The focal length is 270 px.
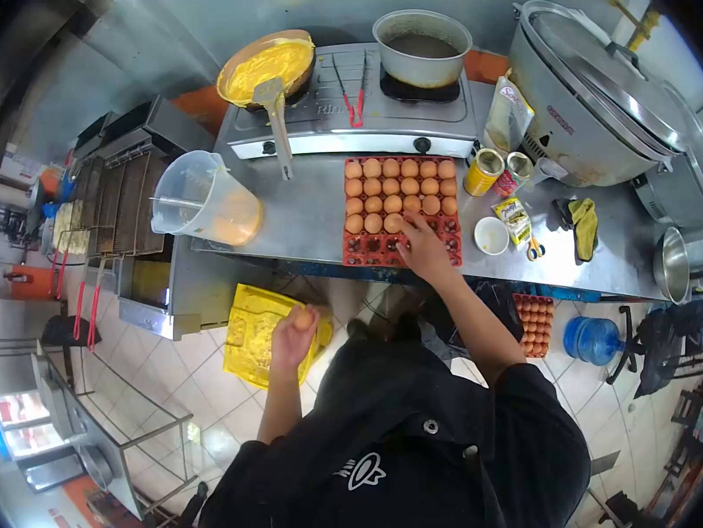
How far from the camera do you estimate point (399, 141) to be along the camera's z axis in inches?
24.42

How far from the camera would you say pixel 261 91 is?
0.536 metres

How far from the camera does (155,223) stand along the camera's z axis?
531mm

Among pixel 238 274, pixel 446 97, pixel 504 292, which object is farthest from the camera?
pixel 238 274

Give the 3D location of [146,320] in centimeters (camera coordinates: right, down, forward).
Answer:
(-75.0, 20.1, 76.8)

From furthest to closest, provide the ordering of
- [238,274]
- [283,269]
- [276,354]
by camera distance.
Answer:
[283,269] → [238,274] → [276,354]

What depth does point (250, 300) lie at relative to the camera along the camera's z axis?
104.4cm

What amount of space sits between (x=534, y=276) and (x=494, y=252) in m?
0.144

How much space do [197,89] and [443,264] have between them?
3.917 feet

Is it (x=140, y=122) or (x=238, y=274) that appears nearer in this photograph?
(x=140, y=122)

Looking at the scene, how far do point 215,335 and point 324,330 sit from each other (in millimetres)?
793

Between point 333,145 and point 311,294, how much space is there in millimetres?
970

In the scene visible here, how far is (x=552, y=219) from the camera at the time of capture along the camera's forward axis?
0.624m

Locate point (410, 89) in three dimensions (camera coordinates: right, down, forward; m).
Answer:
(0.163, -0.468, 0.603)

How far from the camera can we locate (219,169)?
51.6 centimetres

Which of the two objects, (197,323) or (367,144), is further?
(197,323)

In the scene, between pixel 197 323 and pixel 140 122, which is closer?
pixel 140 122

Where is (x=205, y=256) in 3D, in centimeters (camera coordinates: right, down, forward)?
(-53.5, -3.0, 89.3)

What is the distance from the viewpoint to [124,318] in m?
0.815

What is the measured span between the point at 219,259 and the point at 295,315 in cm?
58.1

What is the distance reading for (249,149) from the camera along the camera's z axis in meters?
0.697

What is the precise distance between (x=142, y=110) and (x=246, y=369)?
3.449ft

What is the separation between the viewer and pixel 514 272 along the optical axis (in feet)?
2.047
